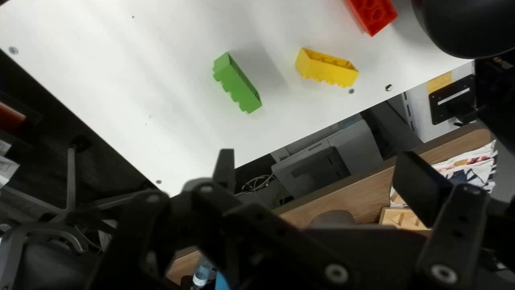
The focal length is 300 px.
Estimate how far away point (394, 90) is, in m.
0.390
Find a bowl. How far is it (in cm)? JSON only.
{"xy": [470, 28], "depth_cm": 31.7}
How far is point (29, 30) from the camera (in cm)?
28.0
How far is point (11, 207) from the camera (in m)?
1.376
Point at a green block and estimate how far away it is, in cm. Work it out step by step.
Location: (237, 83)
Endpoints: (216, 59), (254, 110)
Apparent size = √((254 − 216)² + (110 − 59)²) = 64 px
Real size ≈ 6.9 cm
Distance = focal length × real size ÷ apparent size = 300 × 6.9 ÷ 64 = 32.3 cm
